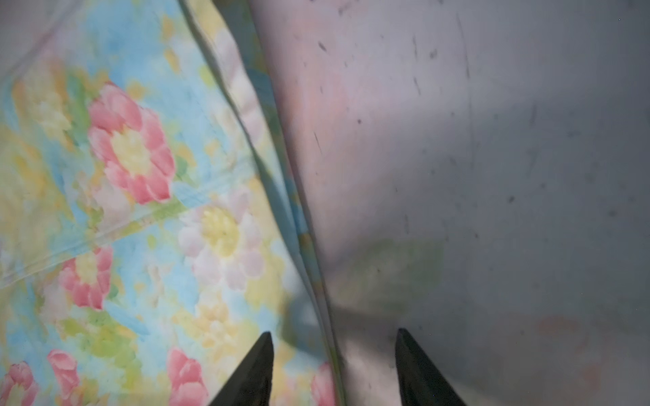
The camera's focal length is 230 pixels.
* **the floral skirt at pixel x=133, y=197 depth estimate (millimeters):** 118
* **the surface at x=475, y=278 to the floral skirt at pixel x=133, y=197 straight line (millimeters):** 162
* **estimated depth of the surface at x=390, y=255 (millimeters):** 95
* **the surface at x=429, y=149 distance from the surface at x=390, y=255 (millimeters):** 42
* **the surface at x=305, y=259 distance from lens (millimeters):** 105
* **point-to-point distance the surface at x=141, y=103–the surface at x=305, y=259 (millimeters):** 102
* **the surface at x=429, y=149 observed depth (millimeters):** 88
